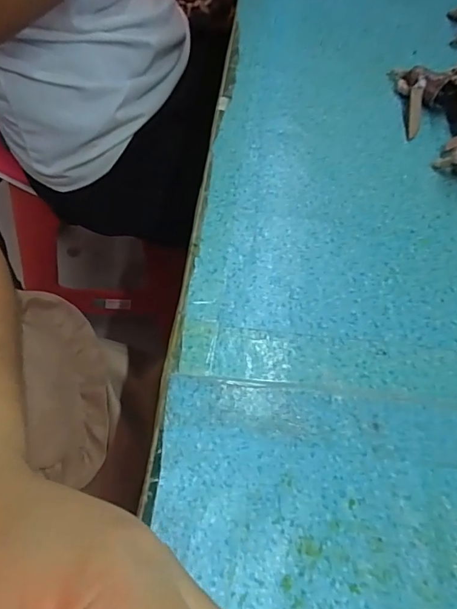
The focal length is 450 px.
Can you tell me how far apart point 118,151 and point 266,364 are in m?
0.376

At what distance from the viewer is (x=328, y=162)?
1.146 feet

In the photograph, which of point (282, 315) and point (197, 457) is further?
point (282, 315)

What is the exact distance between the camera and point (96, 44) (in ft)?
1.560

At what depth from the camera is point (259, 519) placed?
0.705 ft

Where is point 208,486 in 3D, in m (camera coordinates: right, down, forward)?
(-0.010, 0.090, 0.219)

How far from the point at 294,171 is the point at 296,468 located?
0.208m

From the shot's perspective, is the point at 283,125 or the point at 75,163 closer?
the point at 283,125

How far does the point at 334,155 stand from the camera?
35.2 cm

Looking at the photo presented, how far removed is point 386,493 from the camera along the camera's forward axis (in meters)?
0.231

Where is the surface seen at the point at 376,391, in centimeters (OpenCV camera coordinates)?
(8.0, 4.9, 25.8)

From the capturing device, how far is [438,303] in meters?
0.295

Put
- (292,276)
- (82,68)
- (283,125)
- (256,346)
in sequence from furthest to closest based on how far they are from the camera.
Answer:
(82,68) → (283,125) → (292,276) → (256,346)

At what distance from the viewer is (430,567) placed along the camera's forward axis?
0.217 m

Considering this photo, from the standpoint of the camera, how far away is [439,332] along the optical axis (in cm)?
28.4

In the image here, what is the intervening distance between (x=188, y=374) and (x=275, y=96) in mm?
257

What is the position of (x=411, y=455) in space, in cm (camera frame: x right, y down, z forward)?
(9.3, 7.9, 24.2)

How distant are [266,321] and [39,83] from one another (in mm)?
376

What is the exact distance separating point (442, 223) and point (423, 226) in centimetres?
1.4

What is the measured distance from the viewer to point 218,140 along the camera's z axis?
34.3 centimetres

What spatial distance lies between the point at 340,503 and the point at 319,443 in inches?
1.15

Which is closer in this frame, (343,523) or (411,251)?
(343,523)

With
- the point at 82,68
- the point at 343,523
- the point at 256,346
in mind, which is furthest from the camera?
the point at 82,68
